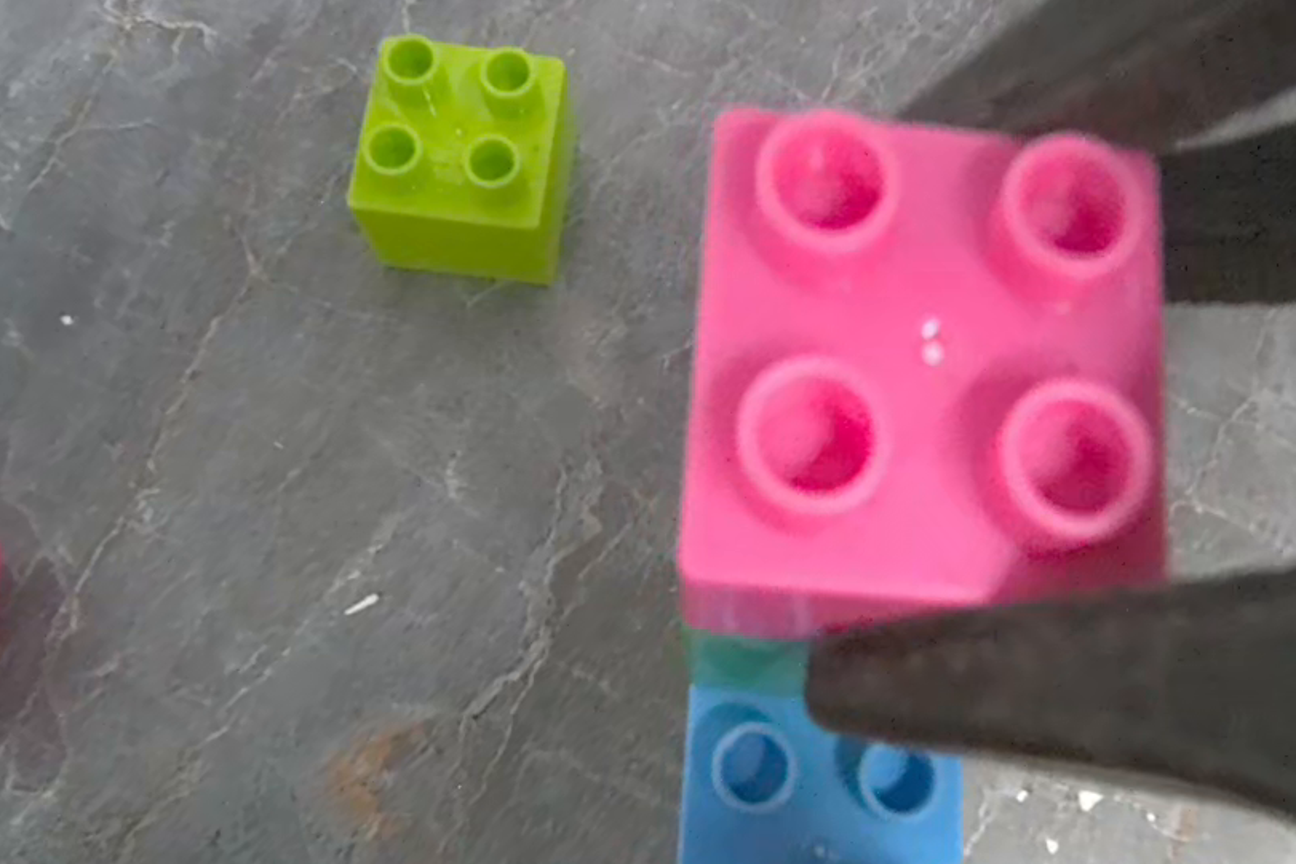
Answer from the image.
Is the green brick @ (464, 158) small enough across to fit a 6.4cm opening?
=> Yes.
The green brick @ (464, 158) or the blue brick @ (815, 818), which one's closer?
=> The blue brick.
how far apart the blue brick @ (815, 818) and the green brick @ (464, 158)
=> About 11.7cm.
